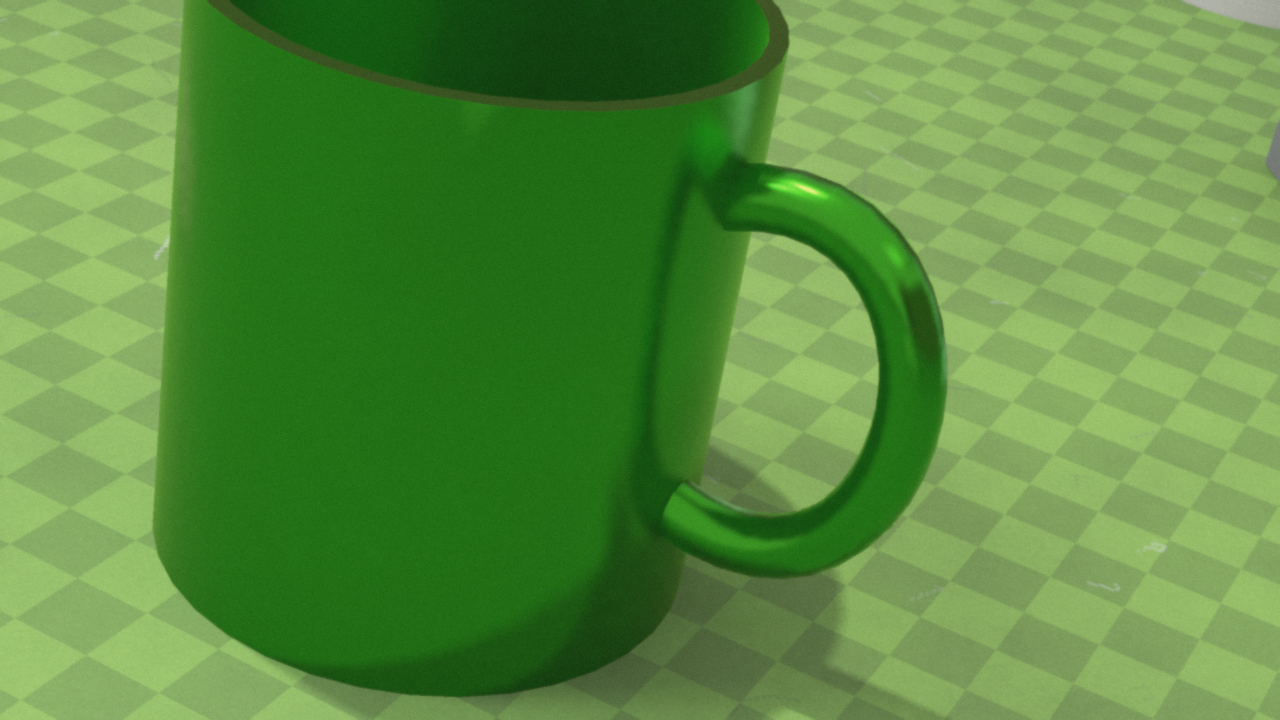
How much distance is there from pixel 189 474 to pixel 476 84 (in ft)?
0.28

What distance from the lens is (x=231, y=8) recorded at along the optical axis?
29.6 cm

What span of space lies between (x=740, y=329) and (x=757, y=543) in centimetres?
12.1

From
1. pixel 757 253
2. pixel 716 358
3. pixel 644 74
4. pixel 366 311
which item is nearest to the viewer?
pixel 366 311

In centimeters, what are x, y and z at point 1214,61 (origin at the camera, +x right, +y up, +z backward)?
(16.6, 8.6, -63.6)

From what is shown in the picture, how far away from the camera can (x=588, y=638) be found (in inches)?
13.16

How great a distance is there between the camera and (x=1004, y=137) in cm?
55.9

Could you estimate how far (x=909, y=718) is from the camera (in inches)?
13.45

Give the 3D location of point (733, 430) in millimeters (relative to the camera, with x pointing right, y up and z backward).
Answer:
(17, -13, -410)

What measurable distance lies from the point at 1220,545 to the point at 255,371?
0.614 ft

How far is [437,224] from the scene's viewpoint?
0.950 ft

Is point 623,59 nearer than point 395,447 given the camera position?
No

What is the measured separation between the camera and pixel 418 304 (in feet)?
0.97

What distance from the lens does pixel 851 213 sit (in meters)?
0.30

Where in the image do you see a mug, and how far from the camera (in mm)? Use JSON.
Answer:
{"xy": [490, 330], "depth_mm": 298}

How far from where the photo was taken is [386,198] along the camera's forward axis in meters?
0.29

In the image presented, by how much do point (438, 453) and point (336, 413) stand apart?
0.01 metres
